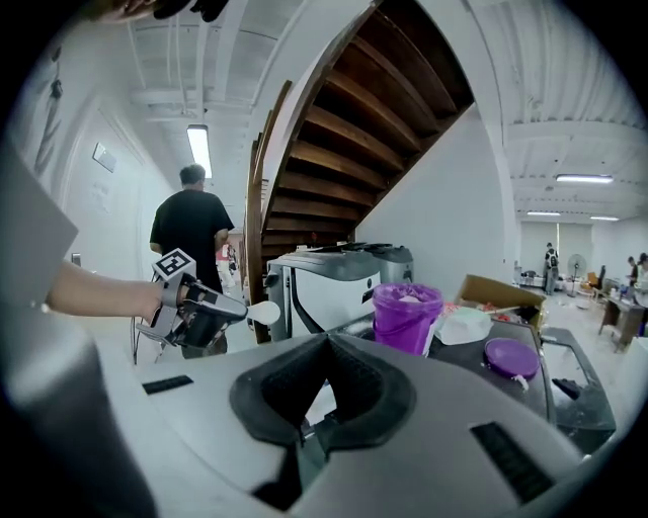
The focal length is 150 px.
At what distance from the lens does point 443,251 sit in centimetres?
123.1

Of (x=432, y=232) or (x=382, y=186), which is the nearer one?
(x=432, y=232)

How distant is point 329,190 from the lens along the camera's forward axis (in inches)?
55.92

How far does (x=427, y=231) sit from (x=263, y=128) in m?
2.020

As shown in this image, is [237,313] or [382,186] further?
[382,186]

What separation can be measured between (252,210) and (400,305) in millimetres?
1633

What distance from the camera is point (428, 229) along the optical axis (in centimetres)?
132.8

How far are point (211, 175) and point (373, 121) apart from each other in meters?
2.332

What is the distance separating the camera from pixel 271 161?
1427 millimetres

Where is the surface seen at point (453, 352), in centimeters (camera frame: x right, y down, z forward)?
(32.8, 24.2, 29.4)

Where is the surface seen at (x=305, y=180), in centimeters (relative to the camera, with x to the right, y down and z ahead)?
(-19.6, -71.0, 126.3)

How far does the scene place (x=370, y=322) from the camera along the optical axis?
0.509 metres

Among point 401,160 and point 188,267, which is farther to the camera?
point 401,160

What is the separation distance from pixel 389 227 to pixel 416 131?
1.063 m

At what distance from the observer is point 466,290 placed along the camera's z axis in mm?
776

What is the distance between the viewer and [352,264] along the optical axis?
71.4 centimetres

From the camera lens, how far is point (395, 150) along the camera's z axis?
4.146 ft
